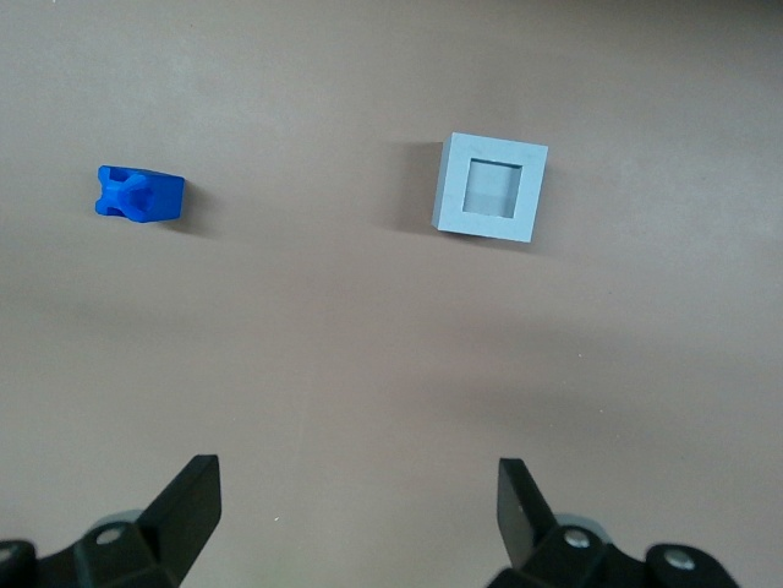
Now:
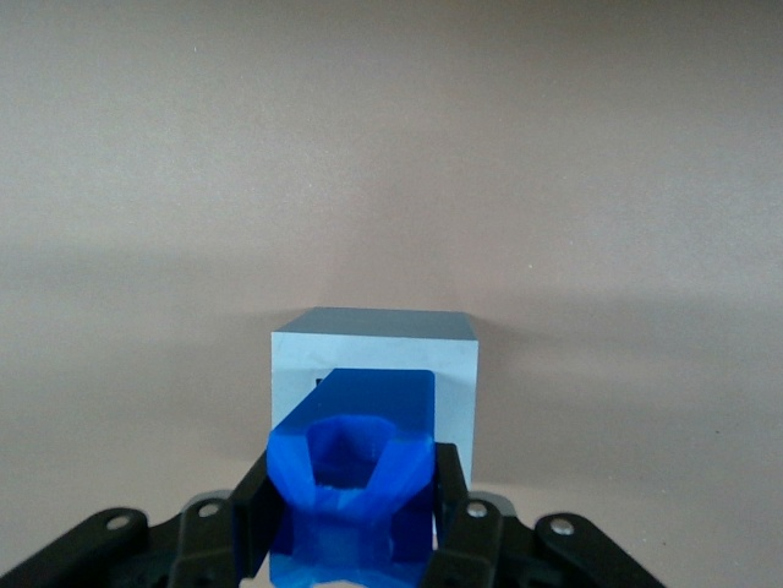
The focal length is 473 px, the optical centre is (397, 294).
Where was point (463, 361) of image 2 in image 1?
[537, 153]
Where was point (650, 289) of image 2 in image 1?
[618, 150]
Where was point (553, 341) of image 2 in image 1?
[566, 173]
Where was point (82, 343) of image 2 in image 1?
[302, 148]
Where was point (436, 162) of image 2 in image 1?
[518, 66]
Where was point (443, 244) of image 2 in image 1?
[516, 112]
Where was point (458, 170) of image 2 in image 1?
[529, 72]
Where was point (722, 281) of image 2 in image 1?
[654, 149]
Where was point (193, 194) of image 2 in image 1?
[382, 66]
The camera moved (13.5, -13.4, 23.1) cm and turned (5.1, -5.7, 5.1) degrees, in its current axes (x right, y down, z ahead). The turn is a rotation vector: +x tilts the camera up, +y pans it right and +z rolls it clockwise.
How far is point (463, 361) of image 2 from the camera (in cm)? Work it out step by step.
Match in image 1: (537, 153)
Lens distortion: small
With the camera's turn undone = (537, 153) rotated by (-5.1, 5.7, -5.1) degrees = (574, 180)
Shift in y = 180 − 361 = -181 px
Pixels from centre = 180 − 294 = -114 px
Depth = (focal length × move down − pixels from centre × move ahead) / shift = (473 × (-13.4) − (-114) × 23.1) / (-181) = (-6338.2 − (-2633.4)) / (-181) = -3704.8 / (-181) = 20.5 cm
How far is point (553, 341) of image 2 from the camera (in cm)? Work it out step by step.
Match in image 1: (566, 173)
Lens distortion: small
With the camera's turn undone = (566, 173) rotated by (-5.1, 5.7, -5.1) degrees = (607, 196)
Shift in y = 196 − 341 = -145 px
Pixels from centre = 196 − 294 = -98 px
Depth = (focal length × move down − pixels from centre × move ahead) / shift = (473 × (-13.4) − (-98) × 23.1) / (-145) = (-6338.2 − (-2263.8)) / (-145) = -4074.4 / (-145) = 28.1 cm
